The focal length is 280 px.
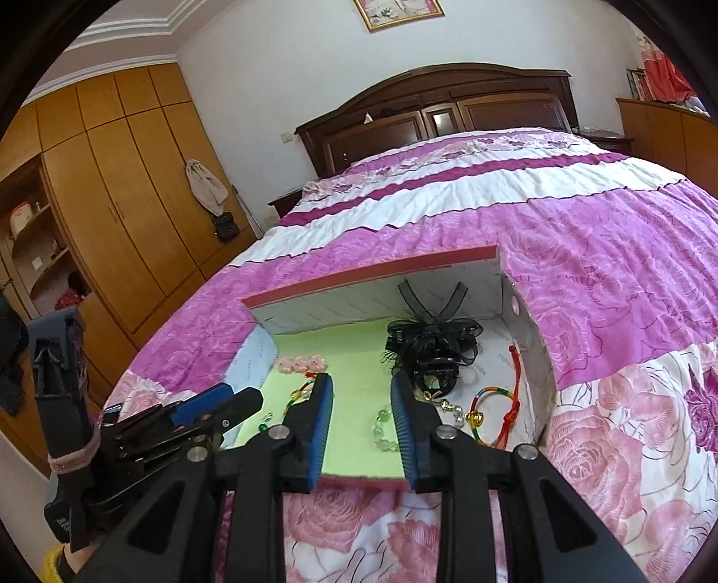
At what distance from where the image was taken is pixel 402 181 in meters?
0.90

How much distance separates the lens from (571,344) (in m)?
0.18

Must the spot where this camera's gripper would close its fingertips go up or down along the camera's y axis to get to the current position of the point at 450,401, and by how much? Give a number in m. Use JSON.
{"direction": "down", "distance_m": 0.034}

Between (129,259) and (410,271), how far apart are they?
6.490 feet

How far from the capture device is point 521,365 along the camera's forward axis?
0.19 metres

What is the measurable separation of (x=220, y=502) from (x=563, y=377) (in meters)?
0.23

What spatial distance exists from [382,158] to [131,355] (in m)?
2.02

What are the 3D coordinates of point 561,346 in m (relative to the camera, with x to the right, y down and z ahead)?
(0.171, 0.030, 0.187)

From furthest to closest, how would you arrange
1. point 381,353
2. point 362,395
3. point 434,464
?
point 381,353 > point 362,395 > point 434,464

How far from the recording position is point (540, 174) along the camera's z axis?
0.55 metres

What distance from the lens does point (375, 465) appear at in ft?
0.59

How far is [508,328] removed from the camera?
230 mm

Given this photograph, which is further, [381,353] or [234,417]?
[381,353]

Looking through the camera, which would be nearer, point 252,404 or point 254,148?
point 252,404

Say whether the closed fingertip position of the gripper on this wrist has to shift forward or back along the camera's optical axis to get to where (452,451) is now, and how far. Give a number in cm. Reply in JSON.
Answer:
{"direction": "back", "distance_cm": 6.2}

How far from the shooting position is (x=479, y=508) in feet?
0.15

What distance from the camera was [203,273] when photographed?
1.95 meters

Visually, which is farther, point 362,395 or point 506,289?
point 362,395

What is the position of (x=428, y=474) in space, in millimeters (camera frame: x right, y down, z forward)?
(19, 44, 63)

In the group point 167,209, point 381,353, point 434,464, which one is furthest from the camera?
point 167,209

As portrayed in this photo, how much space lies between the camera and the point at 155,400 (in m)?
0.34

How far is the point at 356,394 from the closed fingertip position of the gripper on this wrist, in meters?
0.12

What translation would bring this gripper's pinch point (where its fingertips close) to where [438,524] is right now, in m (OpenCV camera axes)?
(0.048, 0.098, 0.001)

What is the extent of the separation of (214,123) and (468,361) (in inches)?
107.74

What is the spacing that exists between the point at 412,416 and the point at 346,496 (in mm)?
132

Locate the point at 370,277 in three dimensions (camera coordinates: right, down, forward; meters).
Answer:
(0.009, -0.031, 0.243)

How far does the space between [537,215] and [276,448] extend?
19.25 inches
